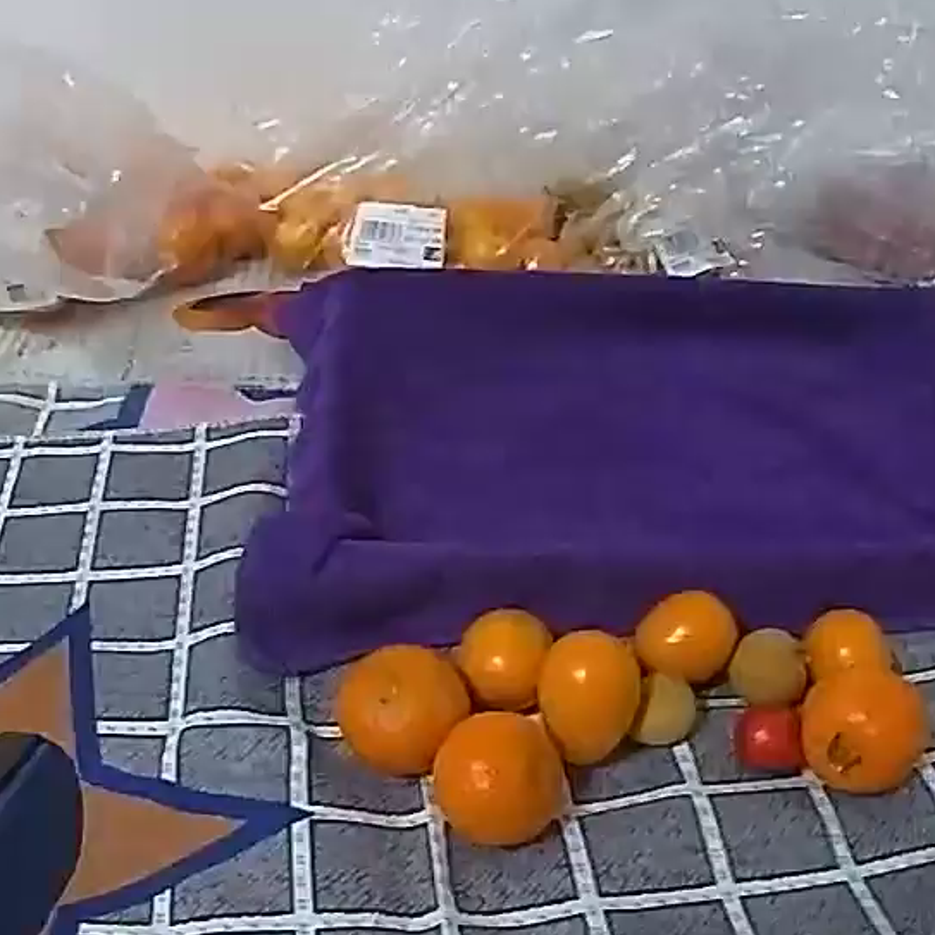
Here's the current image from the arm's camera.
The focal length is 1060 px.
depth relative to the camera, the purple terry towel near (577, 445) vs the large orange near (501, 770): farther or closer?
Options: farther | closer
farther

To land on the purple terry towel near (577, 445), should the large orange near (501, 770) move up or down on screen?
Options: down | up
up

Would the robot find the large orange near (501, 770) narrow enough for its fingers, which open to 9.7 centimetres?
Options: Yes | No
Yes

